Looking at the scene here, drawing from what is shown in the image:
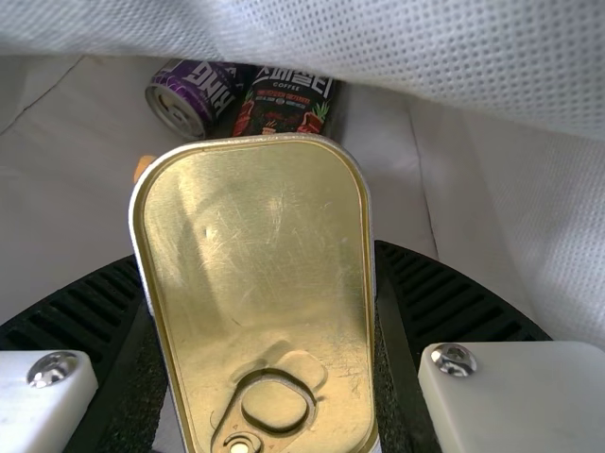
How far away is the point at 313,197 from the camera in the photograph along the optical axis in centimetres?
9.0

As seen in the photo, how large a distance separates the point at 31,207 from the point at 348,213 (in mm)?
288

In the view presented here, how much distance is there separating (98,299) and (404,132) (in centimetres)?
28.0

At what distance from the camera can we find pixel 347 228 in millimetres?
92

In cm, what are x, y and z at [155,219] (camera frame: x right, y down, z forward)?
(-3.4, -0.2, 8.6)

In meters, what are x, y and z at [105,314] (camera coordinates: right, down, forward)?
(-0.045, 0.020, 0.084)

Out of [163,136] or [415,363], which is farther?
[163,136]

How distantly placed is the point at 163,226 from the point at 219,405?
0.157 feet

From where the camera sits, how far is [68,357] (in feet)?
0.21

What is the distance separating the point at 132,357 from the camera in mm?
75

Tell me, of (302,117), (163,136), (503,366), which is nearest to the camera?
(503,366)

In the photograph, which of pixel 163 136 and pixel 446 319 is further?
pixel 163 136

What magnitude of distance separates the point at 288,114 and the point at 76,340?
0.20 meters

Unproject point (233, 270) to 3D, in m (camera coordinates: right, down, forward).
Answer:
(-0.017, 0.011, 0.091)

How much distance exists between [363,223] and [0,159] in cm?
32.6

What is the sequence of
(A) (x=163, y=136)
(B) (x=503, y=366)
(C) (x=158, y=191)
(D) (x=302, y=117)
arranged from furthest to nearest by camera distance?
(A) (x=163, y=136) → (D) (x=302, y=117) → (C) (x=158, y=191) → (B) (x=503, y=366)

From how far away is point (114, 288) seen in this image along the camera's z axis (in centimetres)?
9.1

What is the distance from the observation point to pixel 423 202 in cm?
28.6

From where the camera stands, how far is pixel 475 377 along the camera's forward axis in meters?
0.06

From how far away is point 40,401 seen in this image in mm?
57

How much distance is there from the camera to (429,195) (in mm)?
283

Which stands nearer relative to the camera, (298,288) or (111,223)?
(298,288)
